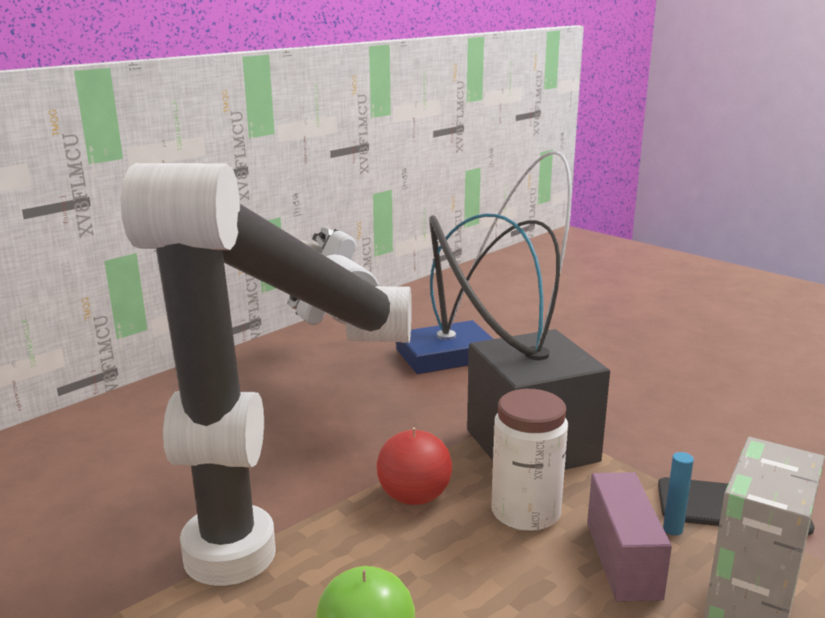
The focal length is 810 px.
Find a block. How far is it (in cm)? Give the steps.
Location: (628, 537)
Endpoints: (607, 473), (653, 600)
Apparent size = √((653 - 607)² + (600 - 473)²) = 135 px
Actual size ≈ 12.2 cm
Distance = focal length · actual size / apparent size = 810 · 12.2 / 135 = 73.2 cm
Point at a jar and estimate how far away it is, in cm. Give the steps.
Location: (528, 459)
Endpoints: (524, 530), (533, 389)
Apparent size = √((533 - 524)² + (530 - 389)²) = 141 px
Actual size ≈ 14.0 cm
Distance = focal length · actual size / apparent size = 810 · 14.0 / 141 = 80.4 cm
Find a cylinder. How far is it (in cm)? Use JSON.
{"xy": [677, 493], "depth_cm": 77.9}
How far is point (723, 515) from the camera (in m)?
0.621
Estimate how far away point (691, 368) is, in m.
1.138
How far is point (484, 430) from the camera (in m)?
0.930
